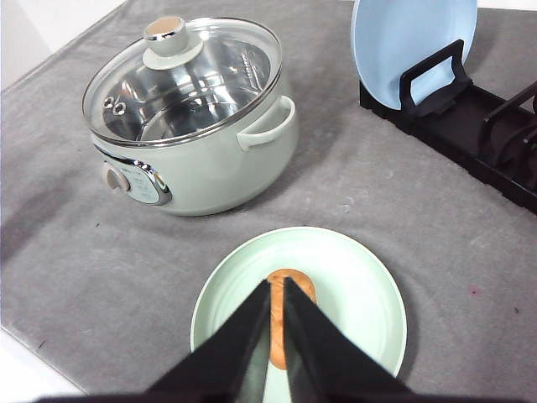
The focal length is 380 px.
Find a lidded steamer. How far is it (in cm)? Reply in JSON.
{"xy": [201, 133], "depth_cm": 38.0}
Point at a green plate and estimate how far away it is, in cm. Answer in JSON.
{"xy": [352, 276], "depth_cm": 38.6}
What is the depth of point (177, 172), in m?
0.41
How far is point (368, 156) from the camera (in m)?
0.49
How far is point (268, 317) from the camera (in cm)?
9.3
